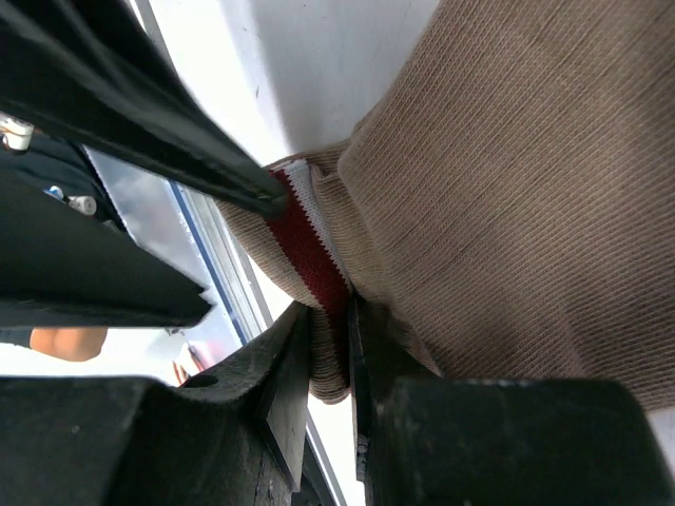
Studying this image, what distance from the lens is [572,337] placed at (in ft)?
0.267

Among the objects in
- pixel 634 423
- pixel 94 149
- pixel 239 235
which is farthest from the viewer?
pixel 239 235

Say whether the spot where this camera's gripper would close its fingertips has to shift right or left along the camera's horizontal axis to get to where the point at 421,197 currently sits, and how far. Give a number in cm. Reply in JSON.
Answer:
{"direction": "right", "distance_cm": 2.2}

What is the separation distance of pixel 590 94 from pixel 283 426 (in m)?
0.087

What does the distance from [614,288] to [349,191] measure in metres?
0.064

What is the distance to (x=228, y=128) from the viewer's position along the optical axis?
0.177 metres

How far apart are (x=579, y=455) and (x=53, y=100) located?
0.078m

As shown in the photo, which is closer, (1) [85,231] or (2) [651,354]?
(2) [651,354]

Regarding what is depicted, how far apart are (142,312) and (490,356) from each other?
8.1 centimetres

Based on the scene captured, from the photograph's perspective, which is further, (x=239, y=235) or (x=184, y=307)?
(x=239, y=235)

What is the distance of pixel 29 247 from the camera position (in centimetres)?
8.6

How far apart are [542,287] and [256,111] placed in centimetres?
11.4

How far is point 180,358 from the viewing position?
804mm

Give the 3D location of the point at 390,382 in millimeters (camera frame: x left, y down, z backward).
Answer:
(-8, 23, -73)

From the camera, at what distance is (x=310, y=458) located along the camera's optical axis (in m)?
0.353

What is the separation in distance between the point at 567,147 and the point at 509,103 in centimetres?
1.2

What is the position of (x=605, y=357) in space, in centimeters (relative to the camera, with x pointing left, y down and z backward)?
(-4.9, 2.0, -7.7)

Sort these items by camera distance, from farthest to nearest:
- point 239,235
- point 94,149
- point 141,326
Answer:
point 239,235, point 141,326, point 94,149

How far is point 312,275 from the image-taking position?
12.7 centimetres

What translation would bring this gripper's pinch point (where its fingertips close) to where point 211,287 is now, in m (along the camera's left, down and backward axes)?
(0.102, 0.011, -0.182)

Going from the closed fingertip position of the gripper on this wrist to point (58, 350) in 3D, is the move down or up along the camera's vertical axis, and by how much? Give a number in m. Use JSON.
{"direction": "down", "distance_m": 0.192}

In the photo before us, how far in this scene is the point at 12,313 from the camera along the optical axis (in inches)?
3.03

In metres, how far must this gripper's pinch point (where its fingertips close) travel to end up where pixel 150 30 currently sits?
0.159

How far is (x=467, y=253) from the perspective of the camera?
9.0cm

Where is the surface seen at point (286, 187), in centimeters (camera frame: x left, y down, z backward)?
(1.7, -1.9, -12.1)

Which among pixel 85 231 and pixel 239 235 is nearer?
pixel 85 231

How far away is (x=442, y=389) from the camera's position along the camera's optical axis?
0.110 ft
